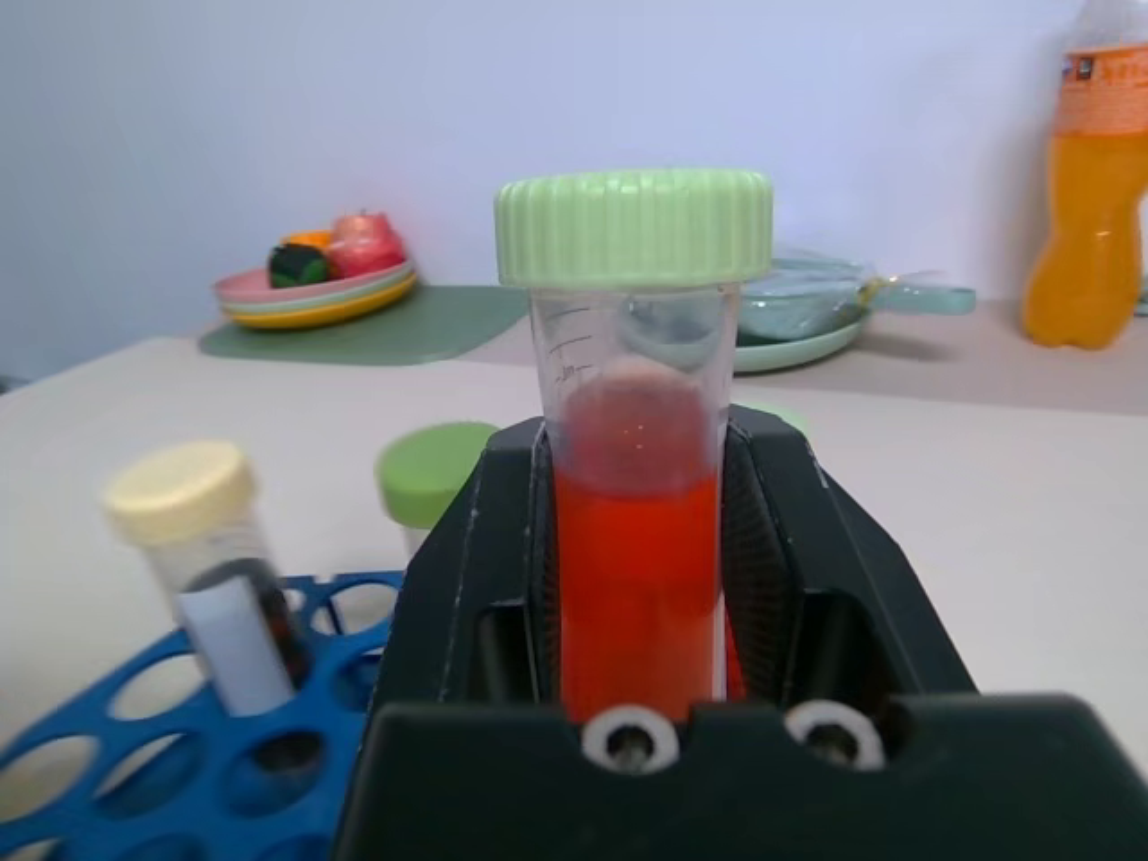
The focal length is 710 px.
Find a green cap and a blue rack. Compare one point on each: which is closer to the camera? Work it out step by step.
Green cap: pixel (619, 228), depth ≈ 7.1 cm
Blue rack: pixel (244, 788), depth ≈ 18.1 cm
Depths: 7.1 < 18.1
Closer: green cap
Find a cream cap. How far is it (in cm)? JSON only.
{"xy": [189, 488], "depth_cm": 16.9}
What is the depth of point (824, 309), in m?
0.466
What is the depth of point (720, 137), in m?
0.591
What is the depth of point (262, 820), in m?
0.165
